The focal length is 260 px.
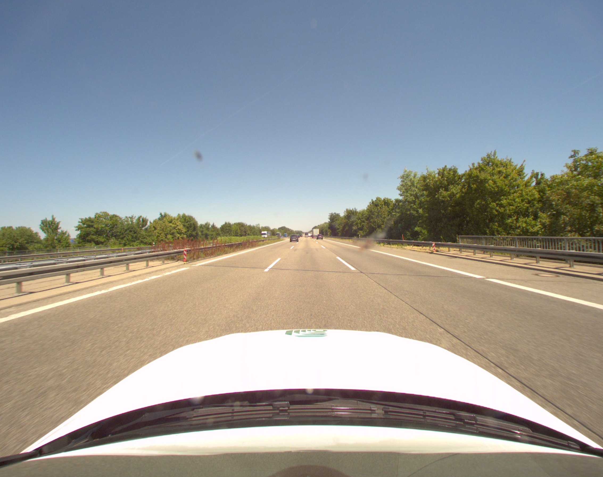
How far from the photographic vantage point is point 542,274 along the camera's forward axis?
8.58 meters

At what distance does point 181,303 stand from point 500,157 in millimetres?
23776

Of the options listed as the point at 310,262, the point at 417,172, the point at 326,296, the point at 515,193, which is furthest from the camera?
the point at 417,172

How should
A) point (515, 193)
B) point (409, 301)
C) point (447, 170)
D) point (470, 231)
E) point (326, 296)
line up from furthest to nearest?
point (447, 170) > point (470, 231) > point (515, 193) > point (326, 296) > point (409, 301)

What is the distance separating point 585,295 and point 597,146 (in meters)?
14.2

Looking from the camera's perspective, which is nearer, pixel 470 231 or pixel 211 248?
pixel 211 248

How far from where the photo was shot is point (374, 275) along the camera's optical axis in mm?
8995

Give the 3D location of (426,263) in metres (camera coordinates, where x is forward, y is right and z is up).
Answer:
(12.06, 5.85, -1.16)

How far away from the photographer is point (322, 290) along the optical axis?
680cm

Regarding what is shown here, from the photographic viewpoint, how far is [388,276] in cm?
889

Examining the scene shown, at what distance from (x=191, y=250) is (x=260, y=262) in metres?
4.67

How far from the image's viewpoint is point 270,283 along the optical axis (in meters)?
7.86

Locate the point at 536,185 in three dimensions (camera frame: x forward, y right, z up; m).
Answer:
(18.04, 16.58, 3.69)

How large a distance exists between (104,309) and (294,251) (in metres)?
17.5

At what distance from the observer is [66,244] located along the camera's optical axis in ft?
112

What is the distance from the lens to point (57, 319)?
4737 mm

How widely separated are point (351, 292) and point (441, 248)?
1513cm

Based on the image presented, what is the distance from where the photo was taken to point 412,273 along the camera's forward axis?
944 cm

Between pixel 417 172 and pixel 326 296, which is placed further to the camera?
pixel 417 172

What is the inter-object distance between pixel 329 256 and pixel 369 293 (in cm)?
1028

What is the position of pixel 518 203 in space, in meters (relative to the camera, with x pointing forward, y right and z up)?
(17.42, 14.75, 2.35)

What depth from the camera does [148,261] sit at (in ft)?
46.5

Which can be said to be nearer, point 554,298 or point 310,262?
point 554,298
